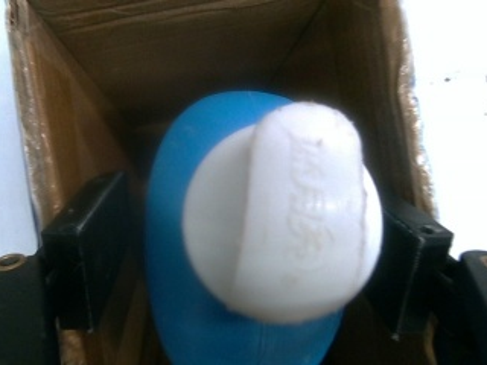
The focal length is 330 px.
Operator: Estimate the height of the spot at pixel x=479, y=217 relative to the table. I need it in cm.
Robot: Approximately 0.0 cm
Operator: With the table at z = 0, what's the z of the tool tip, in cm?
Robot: Approximately 13.8 cm
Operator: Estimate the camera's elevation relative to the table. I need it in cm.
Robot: Approximately 25.2 cm
